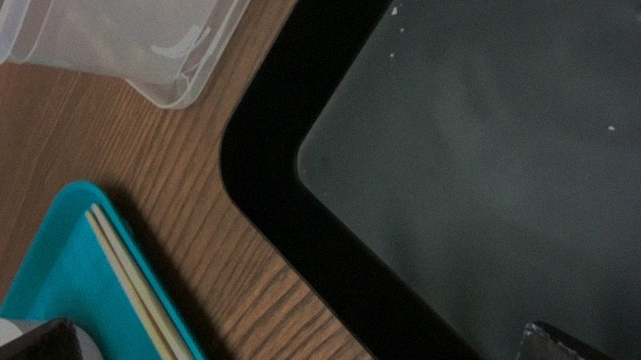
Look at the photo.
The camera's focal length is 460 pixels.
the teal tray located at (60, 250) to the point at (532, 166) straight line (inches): 12
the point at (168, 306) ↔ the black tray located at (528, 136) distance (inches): 8
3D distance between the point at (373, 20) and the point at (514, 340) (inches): 5
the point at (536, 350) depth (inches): 4
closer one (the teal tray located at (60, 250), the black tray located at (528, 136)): black tray
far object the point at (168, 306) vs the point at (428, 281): point at (168, 306)
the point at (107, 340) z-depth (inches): 11
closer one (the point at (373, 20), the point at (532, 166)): point at (532, 166)
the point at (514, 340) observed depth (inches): 7
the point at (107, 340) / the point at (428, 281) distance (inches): 9
